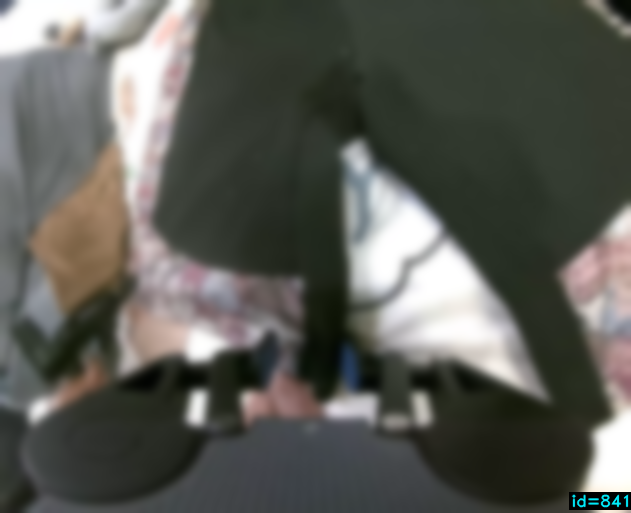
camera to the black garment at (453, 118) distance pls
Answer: Roughly 11 cm
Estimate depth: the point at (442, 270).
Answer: Roughly 12 cm
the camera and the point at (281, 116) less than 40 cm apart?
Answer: Yes
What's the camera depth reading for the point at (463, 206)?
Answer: Roughly 11 cm
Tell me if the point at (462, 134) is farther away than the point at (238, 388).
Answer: Yes
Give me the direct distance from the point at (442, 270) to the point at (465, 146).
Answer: Roughly 6 cm
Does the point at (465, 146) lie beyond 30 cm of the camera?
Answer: No
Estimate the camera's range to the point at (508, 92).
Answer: Roughly 9 cm
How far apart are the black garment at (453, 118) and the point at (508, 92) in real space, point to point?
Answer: Roughly 3 cm
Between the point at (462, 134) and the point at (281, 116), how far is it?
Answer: Roughly 12 cm
